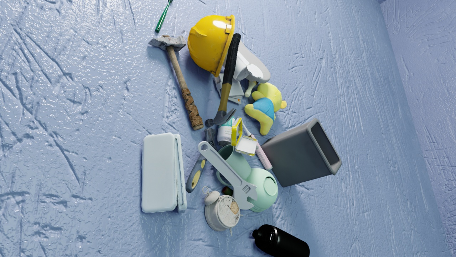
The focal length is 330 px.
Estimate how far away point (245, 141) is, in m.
1.030
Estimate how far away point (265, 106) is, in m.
1.225
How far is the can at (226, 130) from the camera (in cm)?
108.0
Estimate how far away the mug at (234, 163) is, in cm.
102.5
